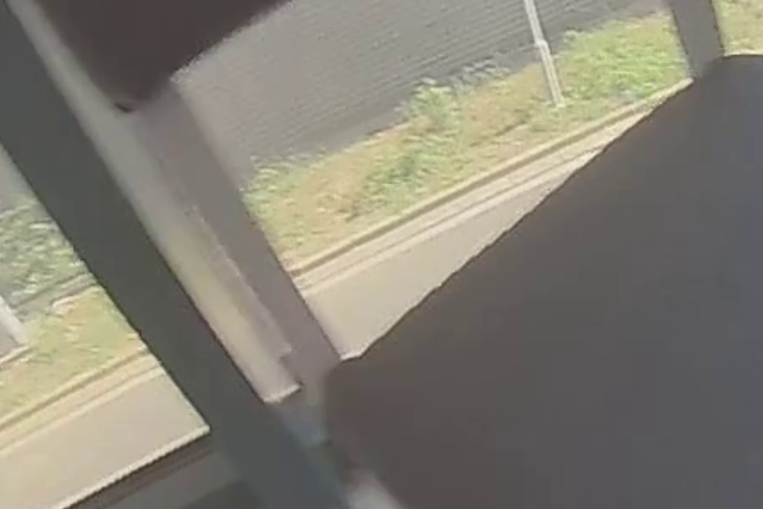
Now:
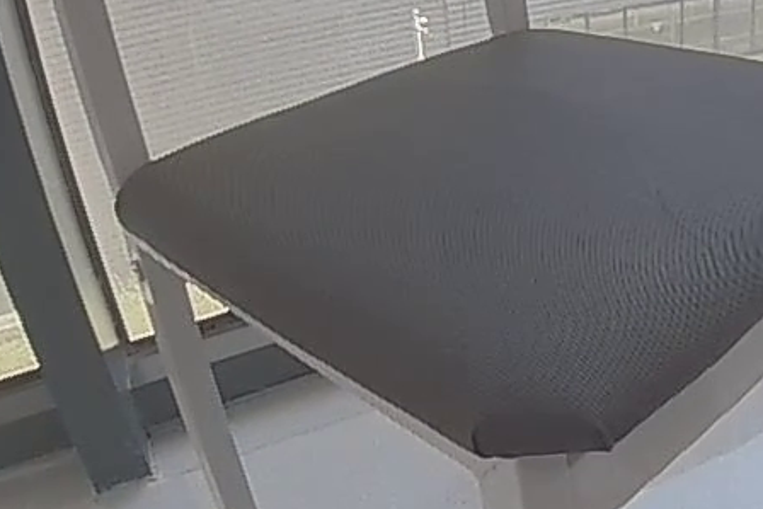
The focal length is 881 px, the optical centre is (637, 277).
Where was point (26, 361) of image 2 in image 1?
[192, 424]
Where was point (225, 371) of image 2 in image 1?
hidden
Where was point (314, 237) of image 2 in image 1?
out of view
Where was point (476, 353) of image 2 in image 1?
out of view
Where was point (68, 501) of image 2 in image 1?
out of view
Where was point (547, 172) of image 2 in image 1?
out of view
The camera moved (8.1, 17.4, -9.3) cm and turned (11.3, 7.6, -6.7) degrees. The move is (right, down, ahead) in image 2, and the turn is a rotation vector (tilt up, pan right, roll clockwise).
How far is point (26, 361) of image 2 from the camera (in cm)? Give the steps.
In image 1: (192, 424)
Lens distortion: too large to triangulate
Estimated depth ≈ 90.4 cm
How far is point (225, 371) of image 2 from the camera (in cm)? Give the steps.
In image 1: hidden, so can't triangulate
Estimated depth ≈ 96.9 cm
